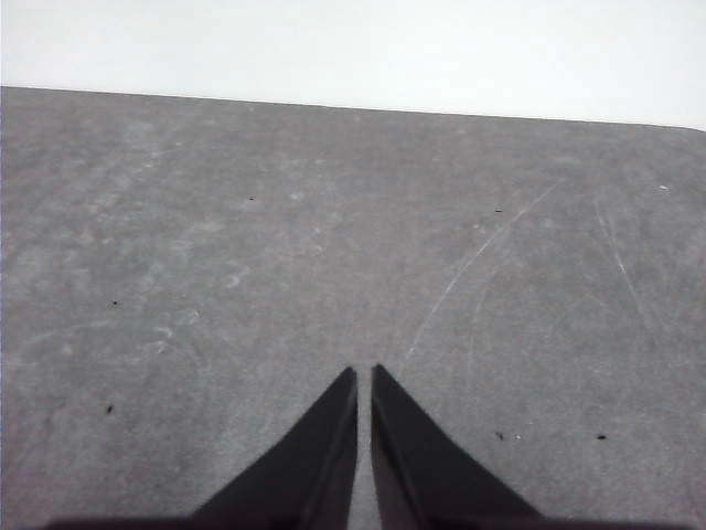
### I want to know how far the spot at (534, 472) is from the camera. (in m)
about 0.236 m

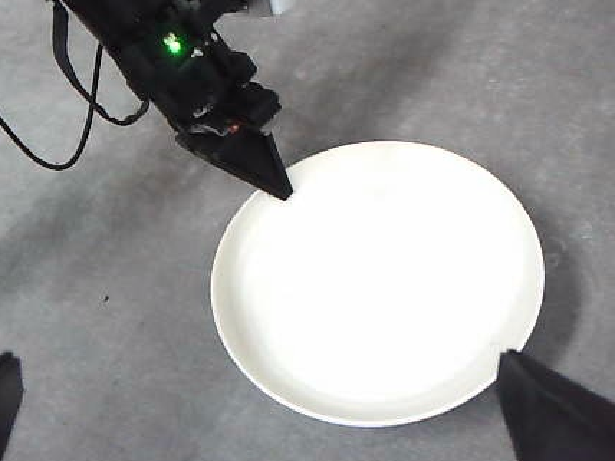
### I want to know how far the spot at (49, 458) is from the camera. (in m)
about 0.434 m

